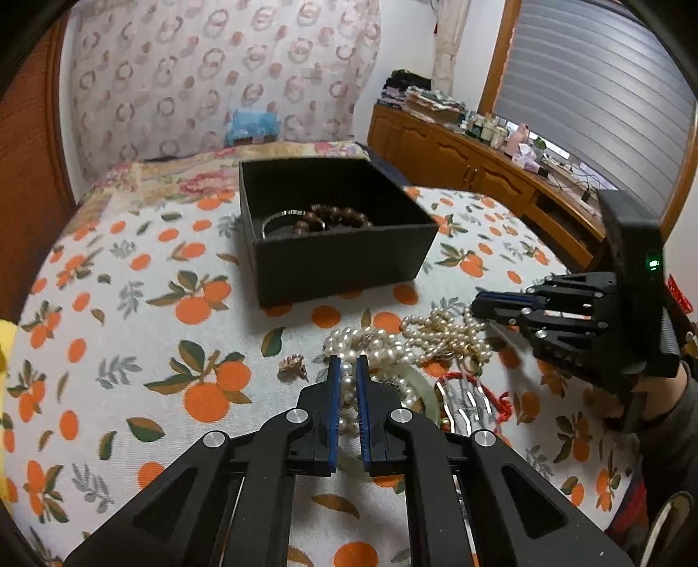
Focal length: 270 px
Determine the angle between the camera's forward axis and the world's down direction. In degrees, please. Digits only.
45
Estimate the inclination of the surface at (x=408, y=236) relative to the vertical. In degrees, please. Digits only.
1
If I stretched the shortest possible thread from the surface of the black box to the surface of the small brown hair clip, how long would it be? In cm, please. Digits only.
4
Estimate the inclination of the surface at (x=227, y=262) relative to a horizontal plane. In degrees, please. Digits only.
0
